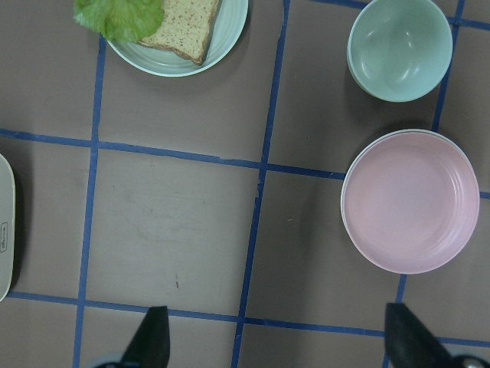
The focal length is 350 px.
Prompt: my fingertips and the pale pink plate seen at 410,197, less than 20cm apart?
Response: no

